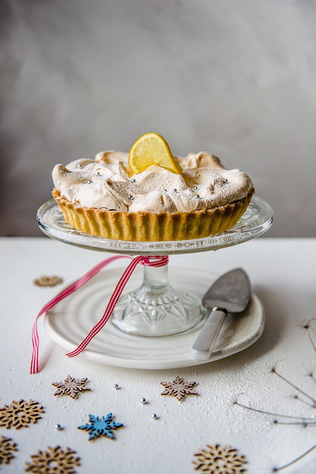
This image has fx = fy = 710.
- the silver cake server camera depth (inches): 34.6
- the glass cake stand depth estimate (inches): 36.6
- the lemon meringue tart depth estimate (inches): 31.7
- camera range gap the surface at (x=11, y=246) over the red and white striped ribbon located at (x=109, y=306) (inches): 12.8
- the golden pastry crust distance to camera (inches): 31.3
